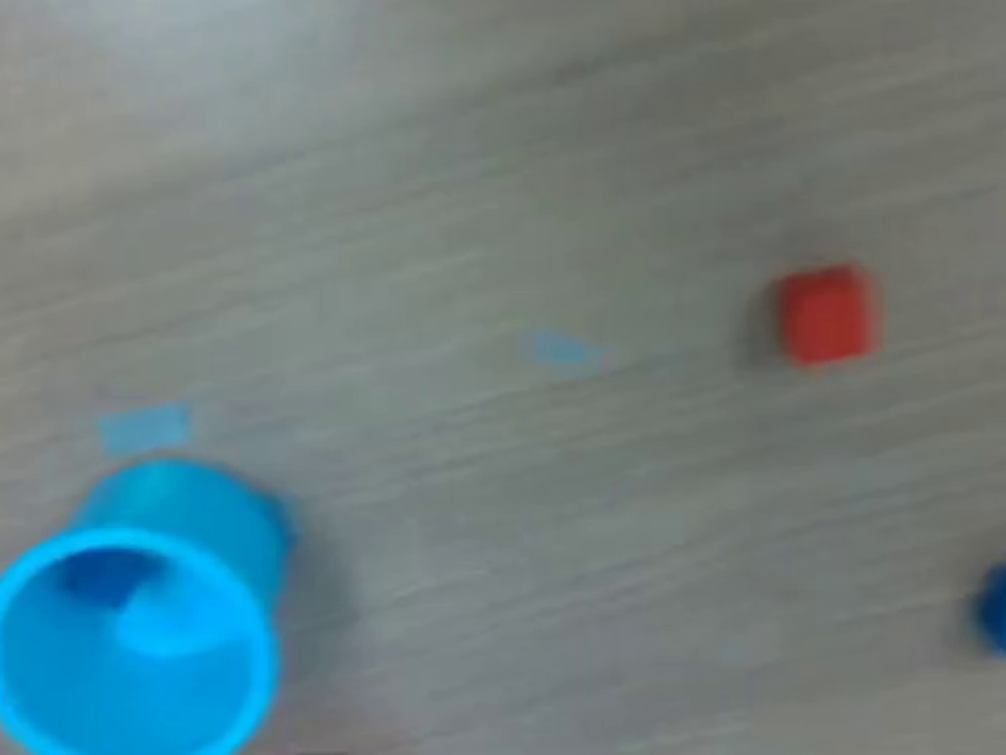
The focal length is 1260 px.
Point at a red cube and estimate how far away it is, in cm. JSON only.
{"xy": [827, 306], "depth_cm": 43.0}
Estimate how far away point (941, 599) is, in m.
0.50
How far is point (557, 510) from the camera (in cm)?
48.6
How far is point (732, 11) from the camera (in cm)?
41.9
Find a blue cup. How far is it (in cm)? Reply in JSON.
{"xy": [126, 650], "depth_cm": 49.8}
